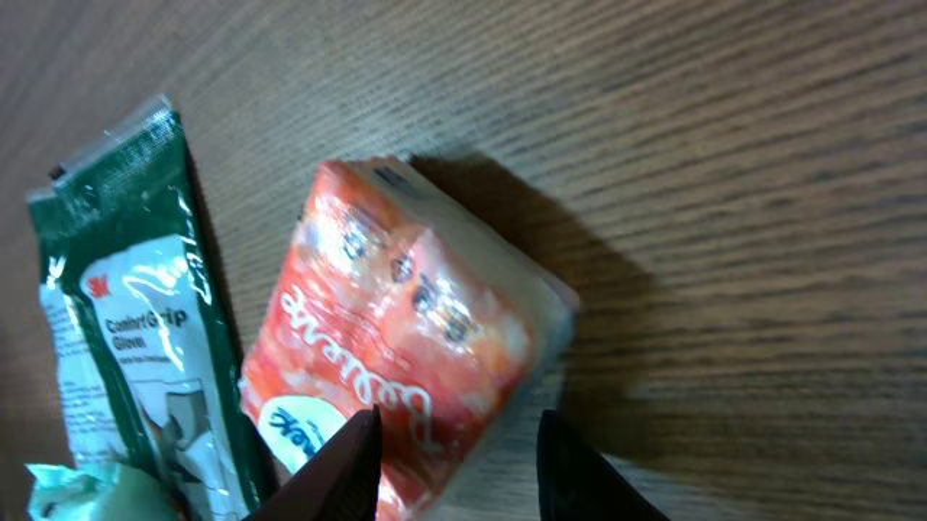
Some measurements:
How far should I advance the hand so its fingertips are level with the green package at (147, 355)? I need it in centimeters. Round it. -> The remaining forward travel before the fingers are even with the green package at (147, 355) is 6 cm.
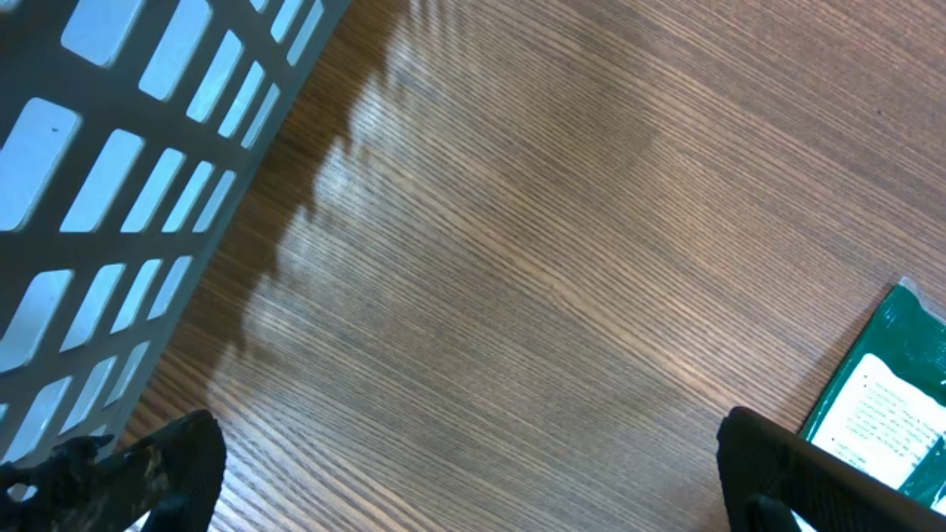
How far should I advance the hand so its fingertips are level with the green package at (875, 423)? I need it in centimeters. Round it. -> The remaining forward travel before the fingers are even with the green package at (875, 423) is 11 cm.
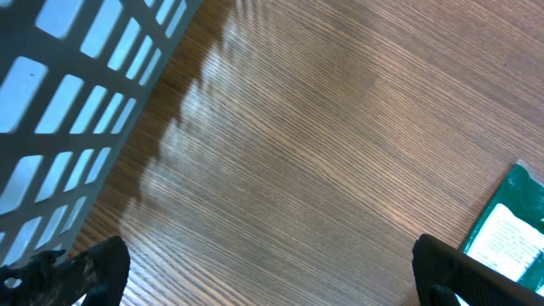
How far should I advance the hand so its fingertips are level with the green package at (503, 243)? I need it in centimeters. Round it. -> The remaining forward travel before the fingers are even with the green package at (503, 243) is 11 cm.
